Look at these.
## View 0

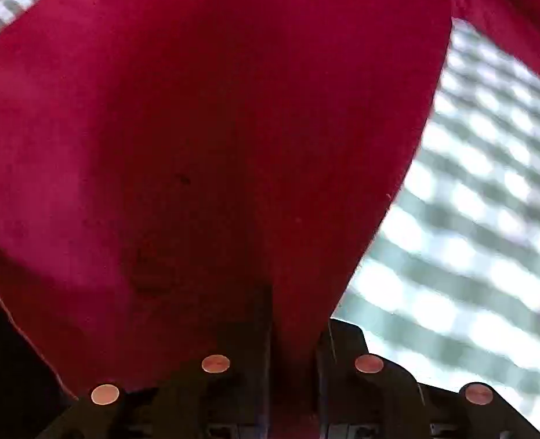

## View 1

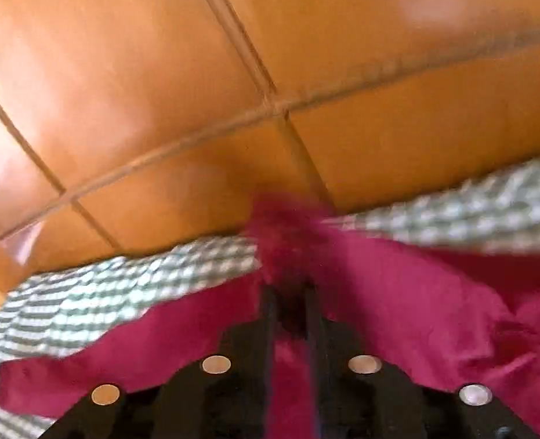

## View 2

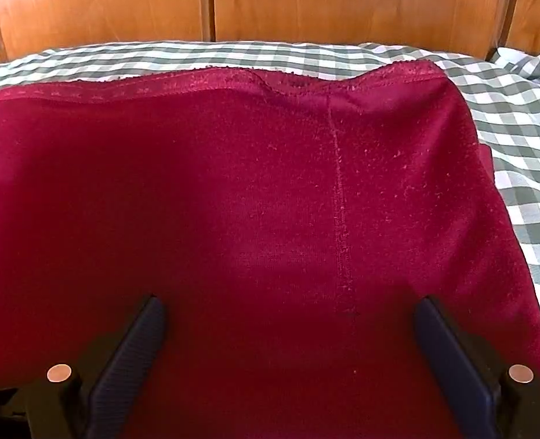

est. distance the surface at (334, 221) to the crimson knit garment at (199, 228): 5.1 cm
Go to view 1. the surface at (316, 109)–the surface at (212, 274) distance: 21.8 cm
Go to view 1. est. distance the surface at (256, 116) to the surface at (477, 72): 23.0 cm
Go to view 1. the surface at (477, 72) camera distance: 27.9 cm
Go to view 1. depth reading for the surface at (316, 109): 34.7 cm
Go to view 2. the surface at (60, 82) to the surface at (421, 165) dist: 22.7 cm
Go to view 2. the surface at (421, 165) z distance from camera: 14.6 cm
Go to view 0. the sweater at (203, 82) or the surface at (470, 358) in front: the surface at (470, 358)
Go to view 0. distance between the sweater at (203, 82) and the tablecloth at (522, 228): 17.0 cm
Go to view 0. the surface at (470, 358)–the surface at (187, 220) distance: 13.0 cm
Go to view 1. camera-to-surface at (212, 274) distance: 41.1 cm
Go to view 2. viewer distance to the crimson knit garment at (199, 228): 13.2 cm
